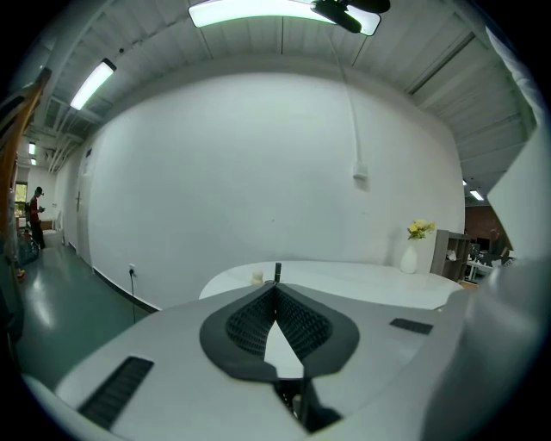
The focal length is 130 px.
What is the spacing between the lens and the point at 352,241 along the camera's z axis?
74.5 cm

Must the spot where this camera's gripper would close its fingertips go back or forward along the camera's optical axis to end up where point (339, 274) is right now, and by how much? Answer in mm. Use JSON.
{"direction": "forward", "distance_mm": 448}

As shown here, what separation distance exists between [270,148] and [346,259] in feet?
2.753

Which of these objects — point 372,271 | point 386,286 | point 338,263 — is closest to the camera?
point 386,286

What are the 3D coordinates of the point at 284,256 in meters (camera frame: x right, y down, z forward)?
(0.059, 0.207, 0.743)

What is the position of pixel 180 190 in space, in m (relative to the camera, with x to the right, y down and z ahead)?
(-0.623, -0.200, 0.745)

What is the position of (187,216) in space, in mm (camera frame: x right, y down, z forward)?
(-559, -27, 747)

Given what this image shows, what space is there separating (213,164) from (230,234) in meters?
0.454

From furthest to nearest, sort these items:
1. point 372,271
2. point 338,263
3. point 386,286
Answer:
point 338,263 > point 372,271 > point 386,286

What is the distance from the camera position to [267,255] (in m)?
0.744

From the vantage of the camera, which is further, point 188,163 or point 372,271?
point 188,163

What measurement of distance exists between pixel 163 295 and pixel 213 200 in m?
0.883

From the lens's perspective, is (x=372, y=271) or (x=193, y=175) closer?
(x=372, y=271)

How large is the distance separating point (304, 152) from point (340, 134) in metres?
0.317

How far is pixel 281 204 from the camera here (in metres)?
0.748

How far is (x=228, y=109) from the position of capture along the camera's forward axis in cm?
73.9

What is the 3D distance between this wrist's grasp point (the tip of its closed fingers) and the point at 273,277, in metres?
0.416

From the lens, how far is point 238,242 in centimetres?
74.5

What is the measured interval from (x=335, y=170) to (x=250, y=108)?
73.1 centimetres

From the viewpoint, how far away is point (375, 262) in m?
0.734

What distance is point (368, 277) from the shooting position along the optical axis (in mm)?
512

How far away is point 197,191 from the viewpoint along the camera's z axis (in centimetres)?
74.5

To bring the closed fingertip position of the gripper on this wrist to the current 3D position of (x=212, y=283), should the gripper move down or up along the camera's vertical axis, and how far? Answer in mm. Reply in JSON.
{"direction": "down", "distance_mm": 161}

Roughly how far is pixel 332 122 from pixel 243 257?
1091 millimetres

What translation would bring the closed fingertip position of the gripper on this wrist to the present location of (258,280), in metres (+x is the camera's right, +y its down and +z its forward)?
(-0.060, 0.146, 0.302)

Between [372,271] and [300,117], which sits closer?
[372,271]

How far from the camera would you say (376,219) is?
75.2 cm
